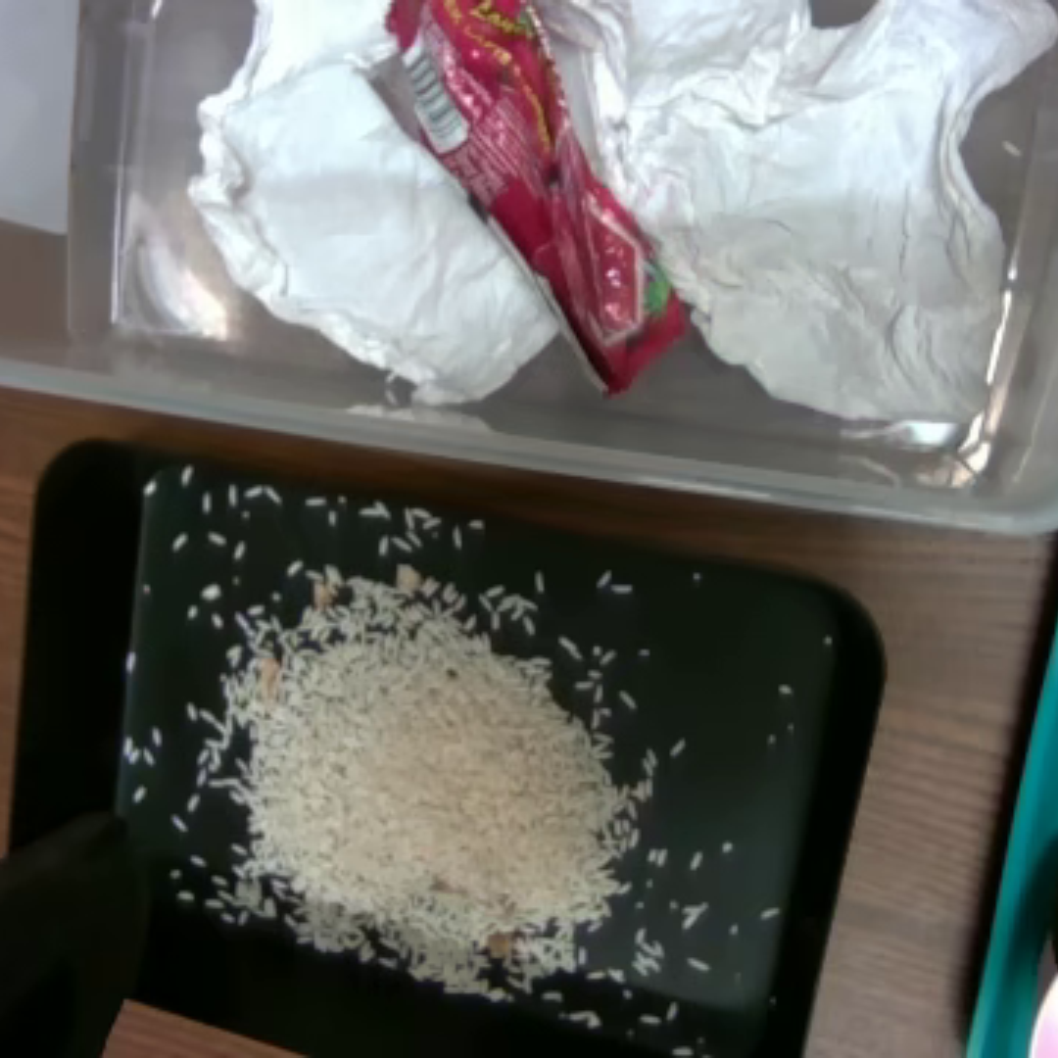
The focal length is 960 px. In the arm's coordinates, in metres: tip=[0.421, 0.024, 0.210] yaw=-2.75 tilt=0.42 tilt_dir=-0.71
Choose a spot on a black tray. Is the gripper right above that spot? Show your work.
Black tray: at (750, 630)
Where the gripper would land: (735, 588)
Error right in the picture ≈ 0.005 m
Error up in the picture ≈ -0.013 m
Picture right, in the arm's axes = (cos(yaw), sin(yaw)) = (cos(-2.75), sin(-2.75)) = (-0.924, -0.382)
Picture up, in the arm's axes = (-sin(yaw), cos(yaw)) = (0.382, -0.924)
Move = error right × picture right + error up × picture up = 0.005 × (-0.924, -0.382) + (-0.013) × (0.382, -0.924) = (-0.010, 0.010) m
Goal = tip + move = (0.421, 0.024) + (-0.010, 0.010) = (0.411, 0.034) m
Length of the move = √((-0.010)² + 0.010²) = 0.014 m
Lined up (within 0.02 m)? 0.014 < 0.02, so yes
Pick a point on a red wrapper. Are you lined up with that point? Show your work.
Red wrapper: at (489, 92)
Where the gripper would land: (735, 588)
Error right in the picture ≈ -0.070 m
Error up in the picture ≈ 0.143 m
Picture right, in the arm's axes = (cos(yaw), sin(yaw)) = (cos(-2.75), sin(-2.75)) = (-0.924, -0.382)
Picture up, in the arm's axes = (-sin(yaw), cos(yaw)) = (0.382, -0.924)
Move = error right × picture right + error up × picture up = -0.070 × (-0.924, -0.382) + 0.143 × (0.382, -0.924) = (0.119, -0.105) m
Goal = tip + move = (0.421, 0.024) + (0.119, -0.105) = (0.540, -0.081) m
Length of the move = √(0.119² + (-0.105)²) = 0.159 m
Lined up (within 0.02 m)? 0.159 ≥ 0.02, so no
